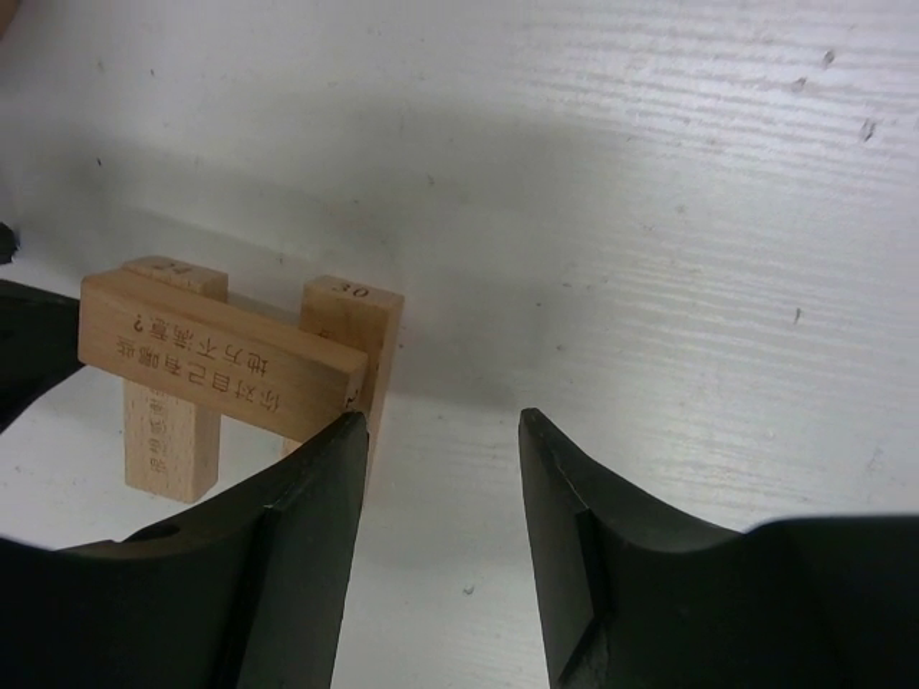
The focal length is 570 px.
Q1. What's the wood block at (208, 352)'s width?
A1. 2.7cm

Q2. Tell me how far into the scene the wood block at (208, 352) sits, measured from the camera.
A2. 14.2cm

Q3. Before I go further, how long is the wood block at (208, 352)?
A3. 7.5cm

